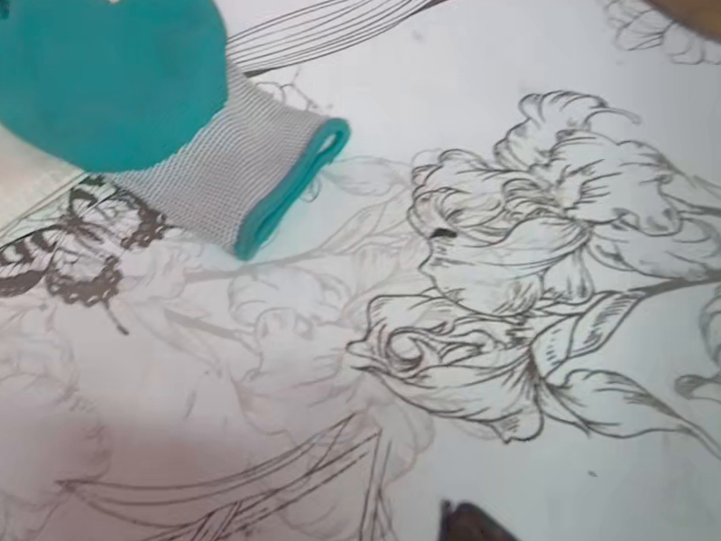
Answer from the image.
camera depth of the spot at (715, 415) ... 8 in
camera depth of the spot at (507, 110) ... 10 in
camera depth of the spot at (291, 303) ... 8 in
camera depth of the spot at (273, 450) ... 7 in
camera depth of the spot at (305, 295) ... 8 in
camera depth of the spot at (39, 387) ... 7 in
